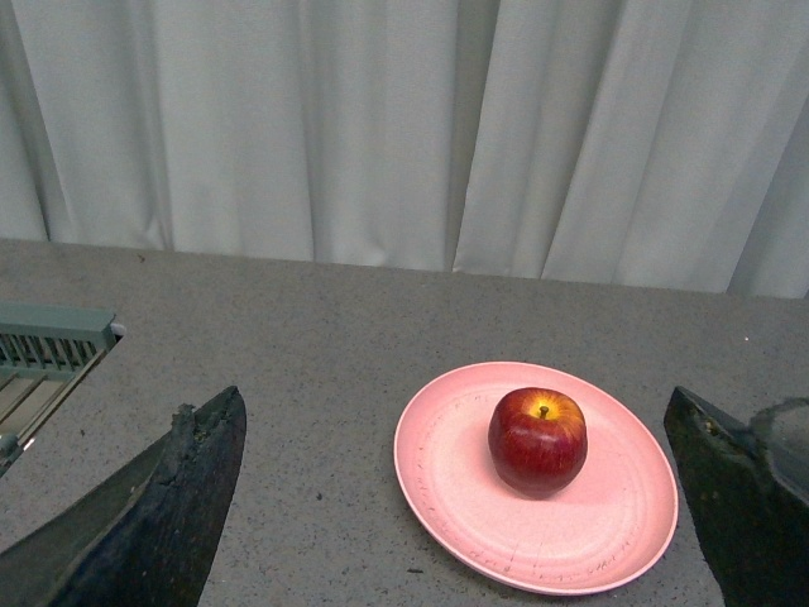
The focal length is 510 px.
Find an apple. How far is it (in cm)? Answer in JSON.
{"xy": [537, 429], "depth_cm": 37.6}
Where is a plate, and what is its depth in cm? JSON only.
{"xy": [585, 540], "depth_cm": 37.8}
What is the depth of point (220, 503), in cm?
8.7
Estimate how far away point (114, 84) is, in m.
0.624
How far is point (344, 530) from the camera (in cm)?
38.1
